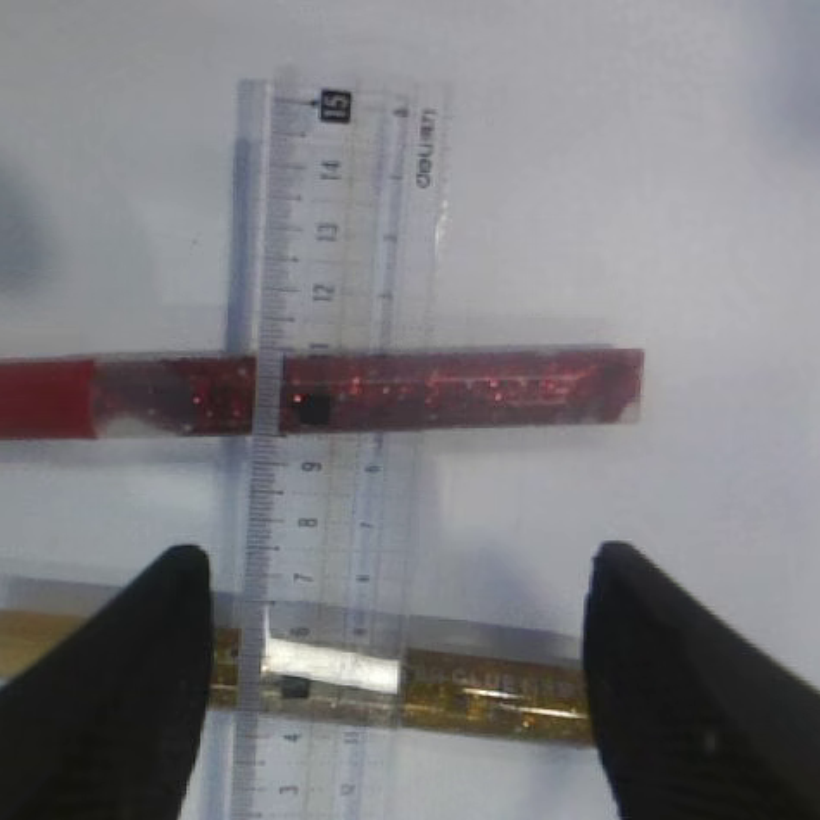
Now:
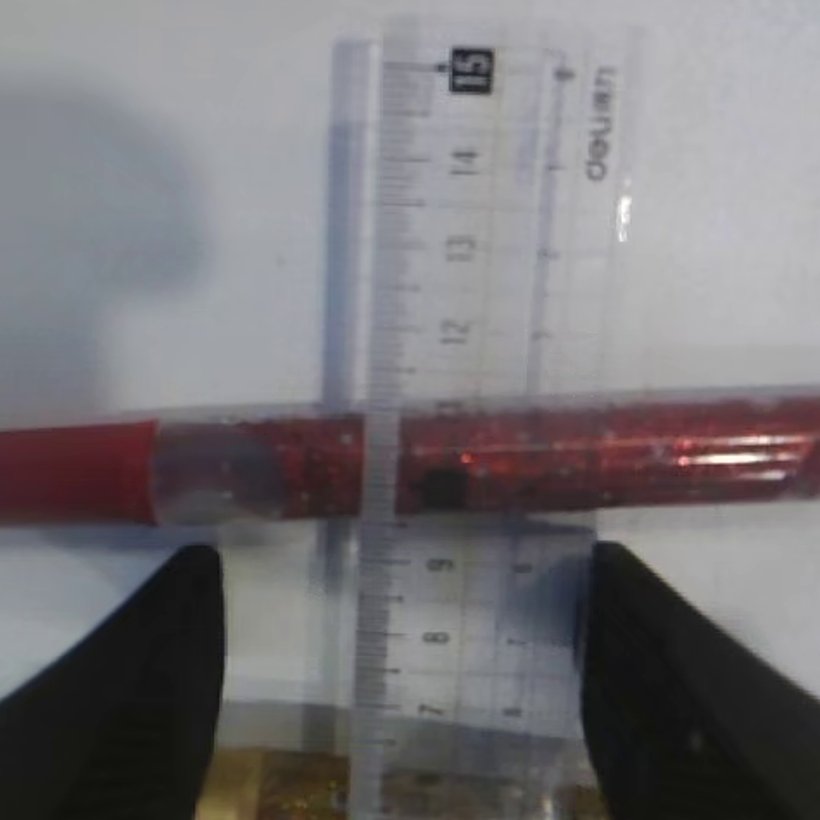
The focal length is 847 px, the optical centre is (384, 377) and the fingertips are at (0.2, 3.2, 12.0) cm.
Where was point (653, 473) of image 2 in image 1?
[465, 401]
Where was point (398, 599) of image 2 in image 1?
[279, 493]
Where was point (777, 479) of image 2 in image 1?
[553, 407]
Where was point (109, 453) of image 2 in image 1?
[59, 380]
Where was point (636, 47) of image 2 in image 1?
[449, 96]
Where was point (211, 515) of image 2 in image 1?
[137, 430]
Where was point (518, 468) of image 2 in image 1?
[369, 396]
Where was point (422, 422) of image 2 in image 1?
[299, 359]
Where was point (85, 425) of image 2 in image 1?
[37, 362]
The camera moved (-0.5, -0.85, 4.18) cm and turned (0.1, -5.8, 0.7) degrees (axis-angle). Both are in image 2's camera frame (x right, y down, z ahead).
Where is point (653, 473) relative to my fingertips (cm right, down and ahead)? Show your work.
In image 1: (465, 401)
Lens distortion: small
With the camera's turn undone = (465, 401) rotated by (-0.1, 5.8, -0.7) degrees = (553, 401)
Shift in x = 553 − 653 = -100 px
Pixels from centre = 553 − 384 = 169 px
Depth = (focal length × move right − pixels from centre × move ahead) / shift = (847 × (-0.5) − 169 × 4.18) / (-100) = (-423.5 − 706.42) / (-100) = -1129.92 / (-100) = 11.3 cm
Right of the camera = (x − centre x) × depth / focal length = (653 − 384) × 11.3 / 847 = 3.6 cm
Down from the camera = (y − centre y) × depth / focal length = (473 − 377) × 11.3 / 847 = 1.3 cm
Offset = (right, down, depth) − fingertips = (3.6, 1.3, 11.3) − (0.2, 3.2, 12.0) = (3.4, -1.9, -0.7) cm
Would closing now pinch that exact spot? no
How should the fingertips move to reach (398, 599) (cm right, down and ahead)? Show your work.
In image 1: (279, 493)
Lens distortion: small
With the camera's turn undone = (279, 493) rotated by (-0.1, 5.8, -0.7) degrees = (367, 494)
Shift in y = 494 − 599 = -105 px
Pixels from centre = 494 − 377 = 117 px
Depth = (focal length × move down − pixels from centre × move ahead) / shift = (847 × (-0.85) − 117 × 4.18) / (-105) = (-719.95 − 489.06) / (-105) = -1209.01 / (-105) = 11.5 cm
Right of the camera = (x − centre x) × depth / focal length = (398 − 384) × 11.5 / 847 = 0.2 cm
Down from the camera = (y − centre y) × depth / focal length = (599 − 377) × 11.5 / 847 = 3.0 cm
Offset = (right, down, depth) − fingertips = (0.2, 3.0, 11.5) − (0.2, 3.2, 12.0) = (0.0, -0.2, -0.5) cm
Would closing now pinch that exact spot? yes
